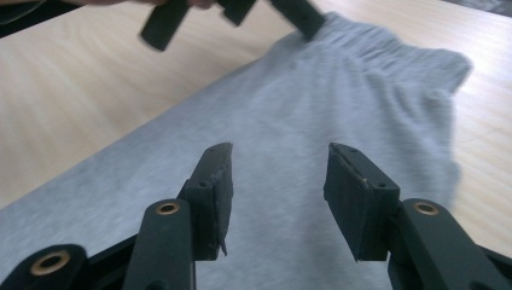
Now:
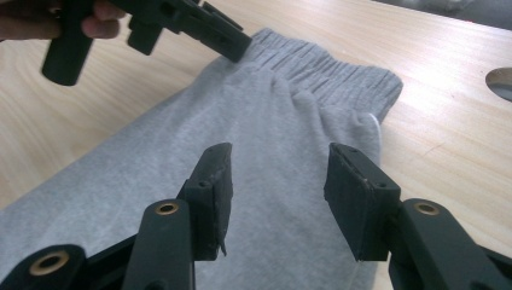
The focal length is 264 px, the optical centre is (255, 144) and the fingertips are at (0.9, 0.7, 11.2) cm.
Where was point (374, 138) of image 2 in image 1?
[449, 110]
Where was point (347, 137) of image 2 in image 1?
[421, 109]
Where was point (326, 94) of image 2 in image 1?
[397, 72]
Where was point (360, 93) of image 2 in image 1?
[431, 72]
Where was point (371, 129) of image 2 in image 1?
[444, 103]
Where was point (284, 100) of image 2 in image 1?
[356, 75]
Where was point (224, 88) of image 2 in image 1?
[295, 62]
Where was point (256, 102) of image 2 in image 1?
[328, 75]
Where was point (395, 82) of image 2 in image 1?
[464, 65]
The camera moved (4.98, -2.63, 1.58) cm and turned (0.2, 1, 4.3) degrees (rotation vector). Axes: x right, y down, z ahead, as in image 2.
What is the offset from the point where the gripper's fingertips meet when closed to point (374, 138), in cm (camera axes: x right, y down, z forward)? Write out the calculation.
Same point in image 1: (449, 110)
Lens distortion: small
With the camera's turn undone = (449, 110) rotated by (-0.2, -1, -4.3) degrees = (439, 97)
Disparity in x = 439 - 374 = 65 px
Pixels from centre = 439 - 255 = 184 px
Depth = (focal length * move right - pixels from centre * move ahead) / disparity = (264 * 4.98 - 184 * 1.58) / 65 = (1314.72 - 290.72) / 65 = 1024 / 65 = 15.8 cm
Right of the camera = (x - centre x) * depth / focal length = (374 - 255) * 15.8 / 264 = 7.1 cm
Down from the camera = (y - centre y) * depth / focal length = (138 - 144) * 15.8 / 264 = -0.4 cm
Offset = (right, down, depth) - fingertips = (7.1, -0.4, 15.8) - (0.9, 0.7, 11.2) = (6.2, -1.1, 4.6) cm
Between the fingers? no
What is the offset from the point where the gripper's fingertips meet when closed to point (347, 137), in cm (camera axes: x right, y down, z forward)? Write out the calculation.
Same point in image 1: (421, 109)
Lens distortion: small
With the camera's turn undone = (421, 109) rotated by (-0.2, -1, -4.3) degrees = (412, 98)
Disparity in x = 412 - 347 = 65 px
Pixels from centre = 412 - 255 = 157 px
Depth = (focal length * move right - pixels from centre * move ahead) / disparity = (264 * 4.98 - 157 * 1.58) / 65 = (1314.72 - 248.06) / 65 = 1066.66 / 65 = 16.4 cm
Right of the camera = (x - centre x) * depth / focal length = (347 - 255) * 16.4 / 264 = 5.7 cm
Down from the camera = (y - centre y) * depth / focal length = (137 - 144) * 16.4 / 264 = -0.4 cm
Offset = (right, down, depth) - fingertips = (5.7, -0.4, 16.4) - (0.9, 0.7, 11.2) = (4.8, -1.1, 5.2) cm
Between the fingers? no
